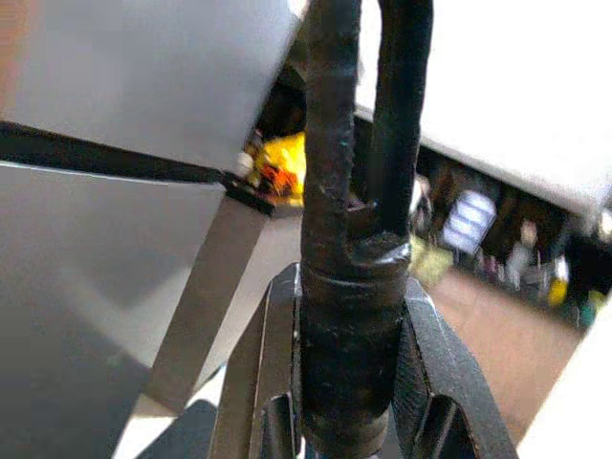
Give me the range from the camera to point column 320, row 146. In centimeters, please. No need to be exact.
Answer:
Around 6 cm.
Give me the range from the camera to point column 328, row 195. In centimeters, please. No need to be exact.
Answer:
Around 6 cm.
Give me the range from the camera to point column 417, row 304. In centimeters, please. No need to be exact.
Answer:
Around 8 cm.
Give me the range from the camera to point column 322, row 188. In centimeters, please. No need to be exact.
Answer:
Around 6 cm.
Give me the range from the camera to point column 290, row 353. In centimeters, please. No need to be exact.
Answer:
Around 7 cm.
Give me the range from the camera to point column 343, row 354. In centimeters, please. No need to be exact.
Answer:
Around 8 cm.
